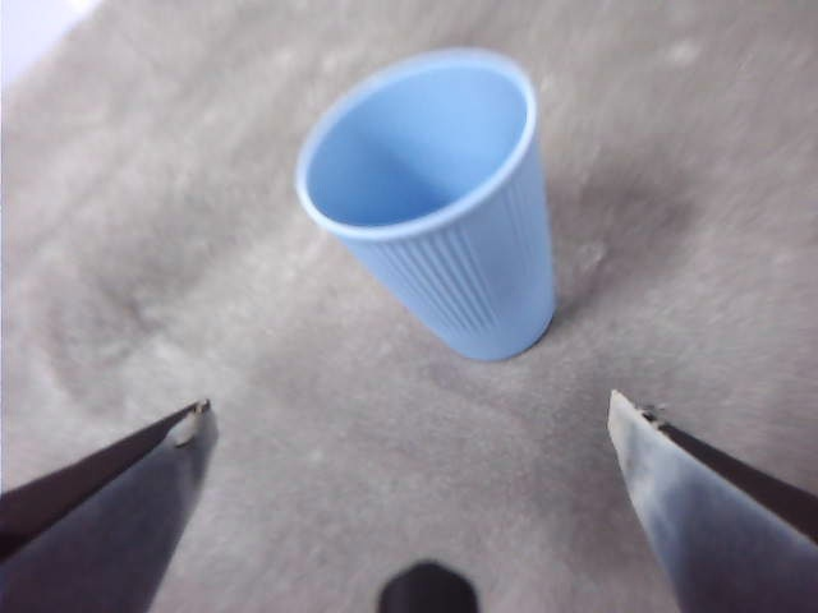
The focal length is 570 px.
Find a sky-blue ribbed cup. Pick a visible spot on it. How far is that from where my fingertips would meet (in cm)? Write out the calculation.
Where the fingertips would meet: pixel (418, 415), depth ≈ 13.4 cm
Sky-blue ribbed cup: pixel (418, 171), depth ≈ 24.2 cm
Ahead = object depth - fingertip depth = 24.2 - 13.4 = 10.8 cm
Right of the fingertips ≈ 0.0 cm
Down from the fingertips ≈ -8.2 cm
Straight-line distance = sqrt(ahead^2 + right^2 + down^2) = sqrt(10.8^2 + 0.0^2 + (-8.2)^2) = 13.6 cm
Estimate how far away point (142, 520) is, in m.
0.100
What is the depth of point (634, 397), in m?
0.223
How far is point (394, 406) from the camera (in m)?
0.260
